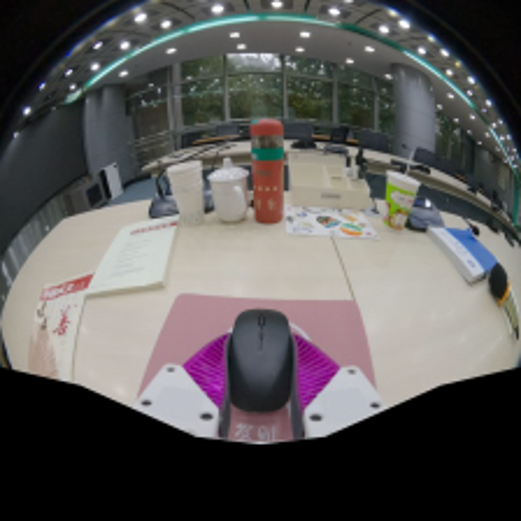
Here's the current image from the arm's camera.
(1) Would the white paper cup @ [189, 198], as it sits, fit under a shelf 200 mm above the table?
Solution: yes
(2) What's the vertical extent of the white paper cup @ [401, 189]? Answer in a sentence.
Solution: Its top is 130 mm up.
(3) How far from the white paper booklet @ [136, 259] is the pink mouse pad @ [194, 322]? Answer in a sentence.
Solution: I get 201 mm.
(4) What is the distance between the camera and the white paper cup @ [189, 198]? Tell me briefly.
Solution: Roughly 417 mm.
